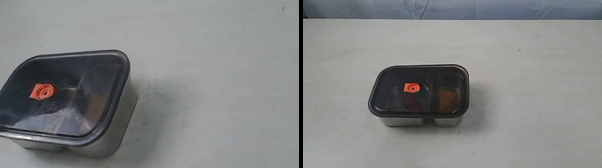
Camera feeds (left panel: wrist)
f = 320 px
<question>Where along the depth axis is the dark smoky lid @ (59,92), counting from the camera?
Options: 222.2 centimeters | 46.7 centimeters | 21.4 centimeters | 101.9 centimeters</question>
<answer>46.7 centimeters</answer>
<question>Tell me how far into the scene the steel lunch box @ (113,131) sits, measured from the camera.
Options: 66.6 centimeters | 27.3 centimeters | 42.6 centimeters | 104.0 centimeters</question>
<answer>42.6 centimeters</answer>
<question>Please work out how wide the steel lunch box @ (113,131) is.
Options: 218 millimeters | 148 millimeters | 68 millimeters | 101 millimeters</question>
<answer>218 millimeters</answer>
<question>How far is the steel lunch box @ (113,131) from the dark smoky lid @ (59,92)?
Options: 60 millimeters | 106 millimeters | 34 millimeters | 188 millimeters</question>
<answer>106 millimeters</answer>
